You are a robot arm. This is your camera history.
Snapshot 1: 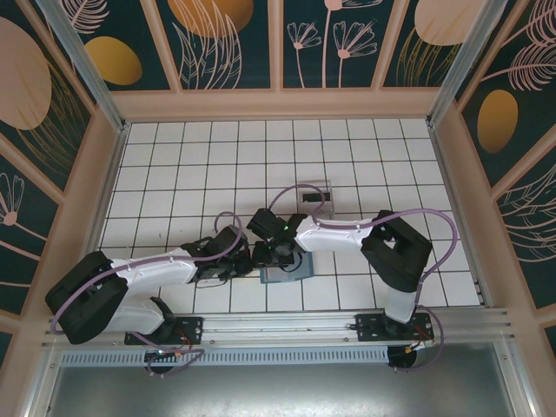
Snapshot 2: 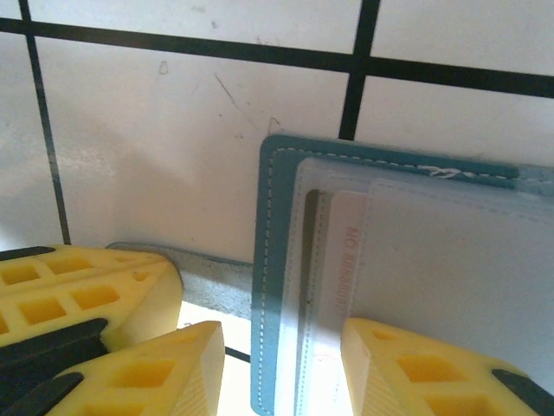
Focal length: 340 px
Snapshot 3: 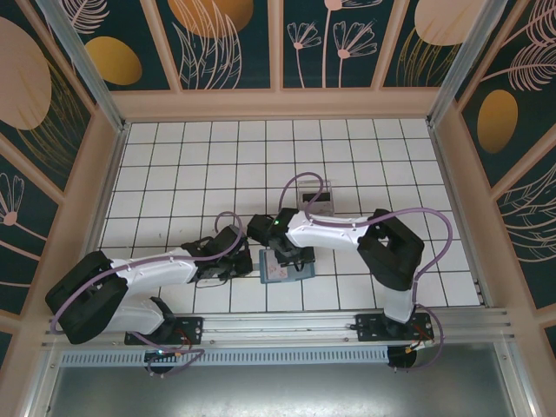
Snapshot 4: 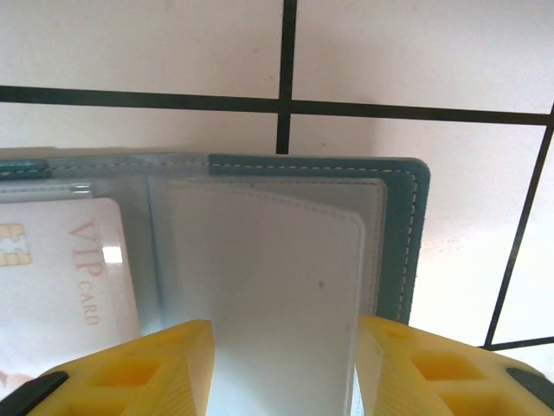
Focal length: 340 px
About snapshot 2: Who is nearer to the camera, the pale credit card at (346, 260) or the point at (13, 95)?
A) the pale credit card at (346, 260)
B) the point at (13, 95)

A) the pale credit card at (346, 260)

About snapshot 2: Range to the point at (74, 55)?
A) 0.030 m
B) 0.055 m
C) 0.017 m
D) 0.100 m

D) 0.100 m

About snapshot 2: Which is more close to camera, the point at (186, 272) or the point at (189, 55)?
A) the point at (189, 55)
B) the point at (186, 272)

A) the point at (189, 55)

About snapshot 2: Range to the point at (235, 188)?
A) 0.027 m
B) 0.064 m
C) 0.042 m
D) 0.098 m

D) 0.098 m

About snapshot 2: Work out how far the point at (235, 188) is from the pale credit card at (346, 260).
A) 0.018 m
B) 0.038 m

B) 0.038 m

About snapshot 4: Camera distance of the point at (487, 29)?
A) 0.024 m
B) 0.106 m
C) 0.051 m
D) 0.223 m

B) 0.106 m

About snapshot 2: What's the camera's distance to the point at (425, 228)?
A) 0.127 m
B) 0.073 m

B) 0.073 m

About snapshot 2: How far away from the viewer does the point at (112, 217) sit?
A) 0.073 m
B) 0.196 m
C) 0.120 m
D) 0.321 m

C) 0.120 m

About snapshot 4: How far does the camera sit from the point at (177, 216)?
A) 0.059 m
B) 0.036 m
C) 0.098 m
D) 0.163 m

C) 0.098 m

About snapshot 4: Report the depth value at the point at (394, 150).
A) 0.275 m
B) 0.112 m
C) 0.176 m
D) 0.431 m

B) 0.112 m

